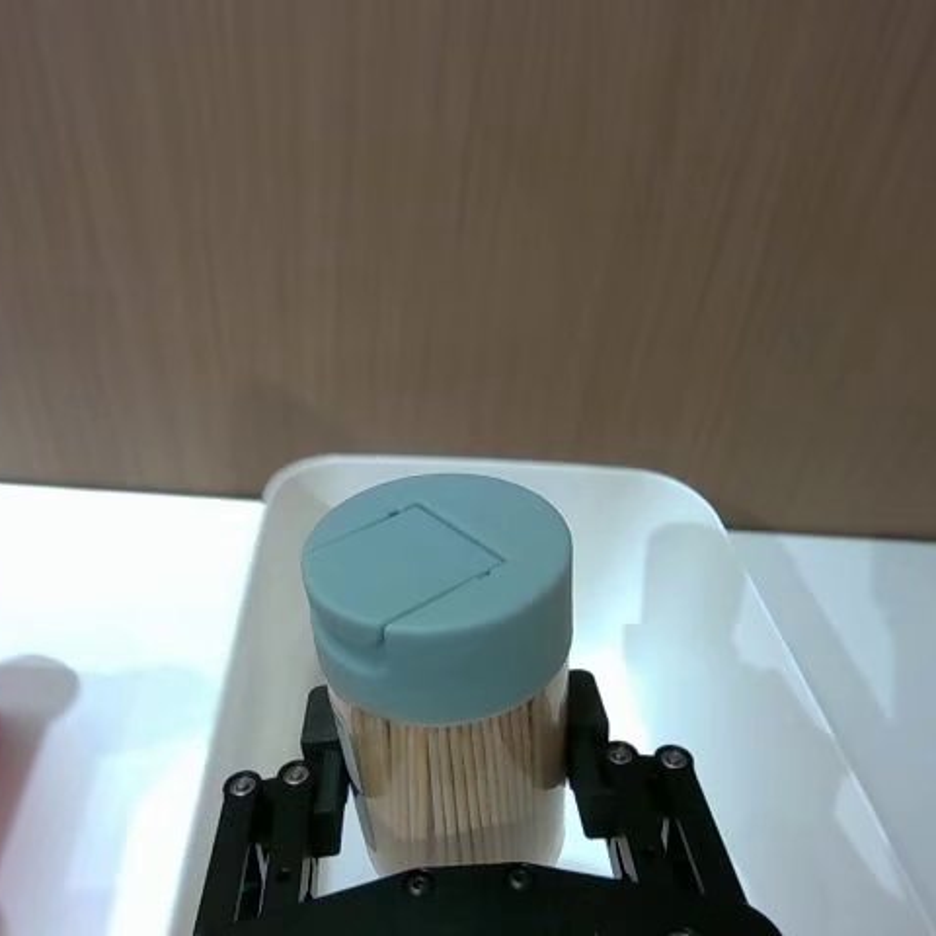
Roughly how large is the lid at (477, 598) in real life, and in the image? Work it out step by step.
Actual size ~ 4.1 cm
Opposite edges: (309, 598), (570, 598)
Apparent size = 570 - 309 = 261 px
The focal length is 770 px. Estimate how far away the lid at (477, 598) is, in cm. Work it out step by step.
Depth = focal length * actual size / apparent size = 770 * 4.1 / 261 = 12.1 cm
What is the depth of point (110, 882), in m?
0.304
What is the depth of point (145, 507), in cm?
48.7
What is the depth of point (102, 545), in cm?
45.9
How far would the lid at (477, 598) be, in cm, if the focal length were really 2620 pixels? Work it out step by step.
Depth = focal length * actual size / apparent size = 2620 * 4.1 / 261 = 41.2 cm
